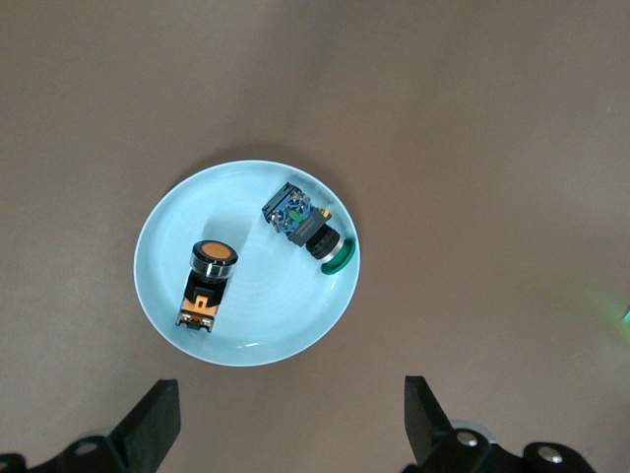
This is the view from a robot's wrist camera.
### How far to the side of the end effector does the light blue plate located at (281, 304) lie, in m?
left 0.024 m

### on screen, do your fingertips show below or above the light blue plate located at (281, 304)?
below

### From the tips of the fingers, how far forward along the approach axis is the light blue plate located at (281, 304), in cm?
19.0 cm

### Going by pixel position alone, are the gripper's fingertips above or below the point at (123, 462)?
above

